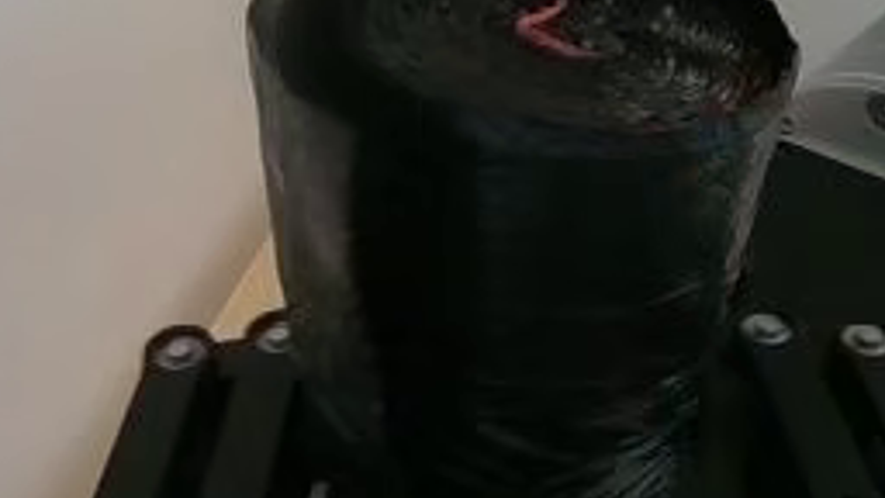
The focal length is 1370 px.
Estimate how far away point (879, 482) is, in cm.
14.0
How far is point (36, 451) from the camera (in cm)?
44.9
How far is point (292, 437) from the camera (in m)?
0.143
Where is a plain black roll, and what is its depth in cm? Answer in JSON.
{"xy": [520, 102], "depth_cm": 11.0}
